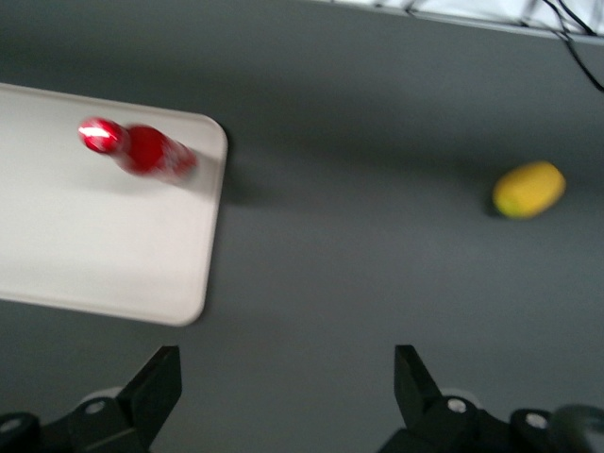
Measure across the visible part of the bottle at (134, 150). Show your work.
Physical size ≈ 4.6 cm
Opposite edges: (125, 170), (147, 126)
Apparent size = √((147 - 125)² + (170 - 126)²) = 49 px
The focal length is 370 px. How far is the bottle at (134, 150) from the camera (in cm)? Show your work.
Depth = focal length × physical size / apparent size = 370 × 4.6 / 49 = 34.7 cm
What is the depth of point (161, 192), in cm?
46.4
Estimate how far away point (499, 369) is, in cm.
48.5
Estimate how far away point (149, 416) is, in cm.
11.4
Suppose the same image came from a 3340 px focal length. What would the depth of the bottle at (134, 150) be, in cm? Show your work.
Depth = focal length × physical size / apparent size = 3340 × 4.6 / 49 = 313.6 cm
